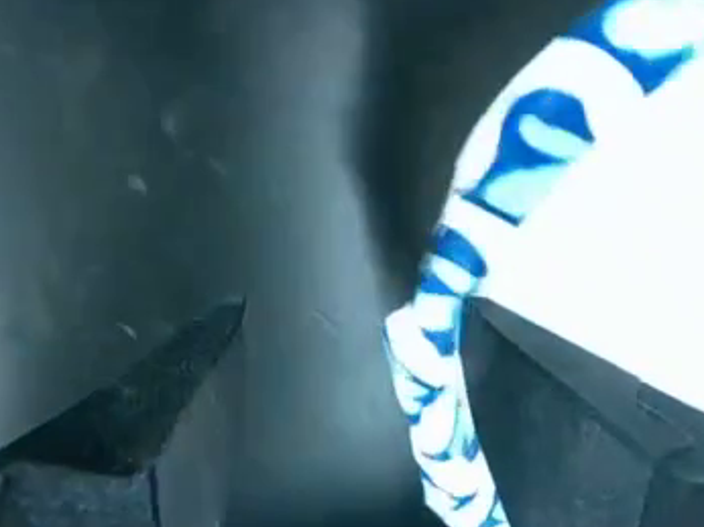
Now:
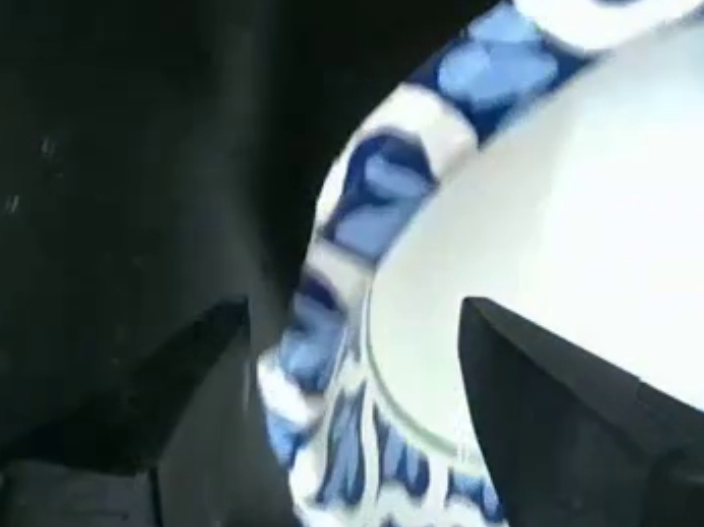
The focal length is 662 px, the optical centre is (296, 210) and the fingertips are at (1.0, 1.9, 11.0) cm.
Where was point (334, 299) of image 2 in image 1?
[470, 260]
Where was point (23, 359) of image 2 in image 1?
[144, 330]
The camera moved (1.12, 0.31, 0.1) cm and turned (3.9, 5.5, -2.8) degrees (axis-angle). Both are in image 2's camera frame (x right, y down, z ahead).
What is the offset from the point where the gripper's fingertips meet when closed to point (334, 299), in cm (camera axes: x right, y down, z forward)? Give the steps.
Match in image 1: (470, 260)
Lens distortion: small
With the camera's turn undone = (470, 260) rotated by (-3.9, -5.5, 2.8) degrees = (401, 311)
Parallax in x = 401 - 334 = 67 px
Pixels from centre = 401 - 296 = 105 px
Depth = (focal length × move right - pixels from centre × move ahead) / parallax = (662 × 1.12 - 105 × 0.1) / 67 = (741.44 - 10.5) / 67 = 730.94 / 67 = 10.9 cm
Right of the camera = (x - centre x) × depth / focal length = (334 - 296) × 10.9 / 662 = 0.6 cm
Down from the camera = (y - centre y) × depth / focal length = (299 - 210) × 10.9 / 662 = 1.5 cm
Offset = (right, down, depth) - fingertips = (0.6, 1.5, 10.9) - (1.0, 1.9, 11.0) = (-0.4, -0.4, -0.1) cm
Between the fingers? yes
